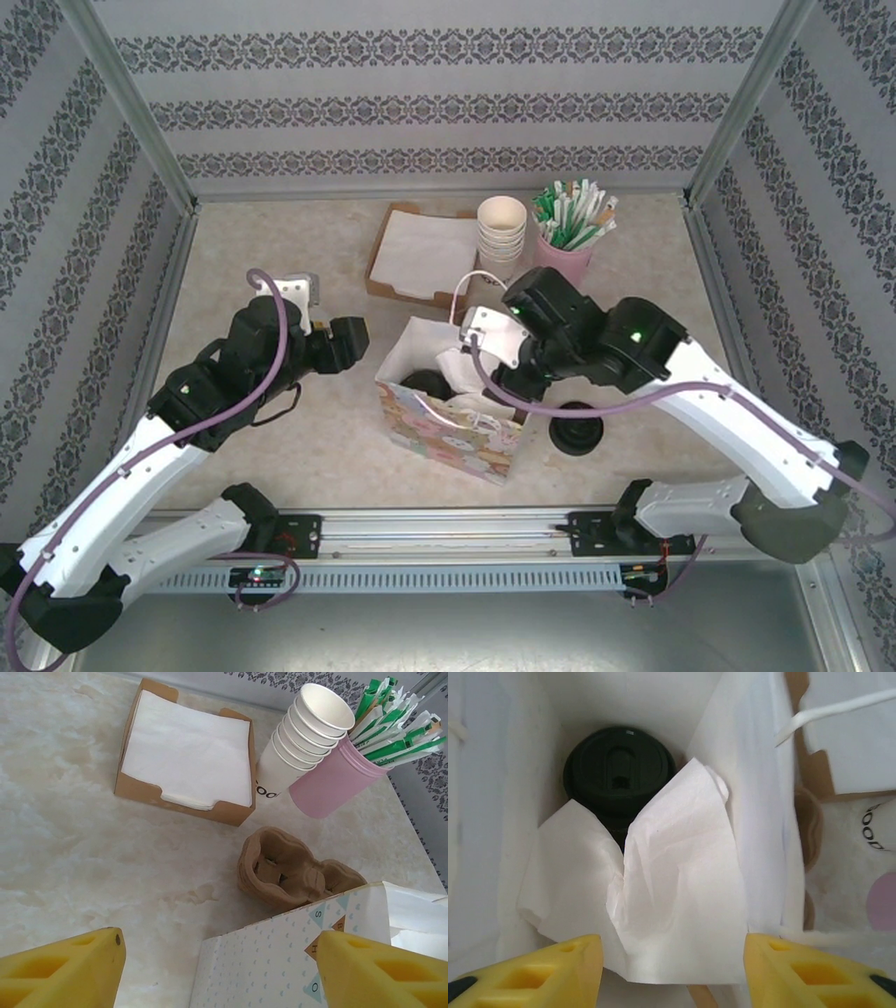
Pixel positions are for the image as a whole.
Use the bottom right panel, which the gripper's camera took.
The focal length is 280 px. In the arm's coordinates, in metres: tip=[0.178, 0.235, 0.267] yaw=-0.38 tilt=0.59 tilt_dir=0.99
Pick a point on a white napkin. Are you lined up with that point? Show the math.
White napkin: pixel (672, 896)
Spot straight below the gripper: (659, 921)
Offset right in the picture ≈ 0.007 m
Offset up in the picture ≈ 0.013 m
Picture right, in the arm's axes = (cos(yaw), sin(yaw)) = (cos(-0.38), sin(-0.38)) = (0.929, -0.371)
Picture up, in the arm's axes = (-sin(yaw), cos(yaw)) = (0.371, 0.929)
Move = offset right * picture right + offset up * picture up = 0.007 * (0.929, -0.371) + 0.013 * (0.371, 0.929) = (0.011, 0.009) m
Goal = tip + move = (0.178, 0.235) + (0.011, 0.009) = (0.189, 0.244) m
Length of the move = sqrt(0.011^2 + 0.009^2) = 0.014 m
Lined up (within 0.02 m)? 0.014 < 0.02, so yes
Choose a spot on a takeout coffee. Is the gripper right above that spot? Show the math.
Takeout coffee: pixel (619, 763)
Spot straight below the gripper: (659, 921)
Offset right in the picture ≈ -0.026 m
Offset up in the picture ≈ 0.107 m
Picture right, in the arm's axes = (cos(yaw), sin(yaw)) = (cos(-0.38), sin(-0.38)) = (0.929, -0.371)
Picture up, in the arm's axes = (-sin(yaw), cos(yaw)) = (0.371, 0.929)
Move = offset right * picture right + offset up * picture up = -0.026 * (0.929, -0.371) + 0.107 * (0.371, 0.929) = (0.016, 0.109) m
Goal = tip + move = (0.178, 0.235) + (0.016, 0.109) = (0.194, 0.344) m
Length of the move = sqrt(0.016^2 + 0.109^2) = 0.110 m
Lined up (within 0.02 m)? 0.110 >= 0.02, so no
